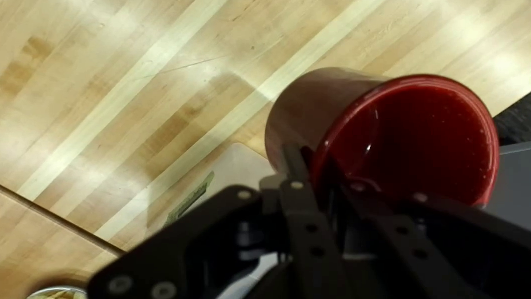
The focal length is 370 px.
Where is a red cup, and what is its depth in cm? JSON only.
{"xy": [399, 131], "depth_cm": 21.4}
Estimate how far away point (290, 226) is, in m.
0.097
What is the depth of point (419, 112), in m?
0.193
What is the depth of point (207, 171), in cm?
52.5
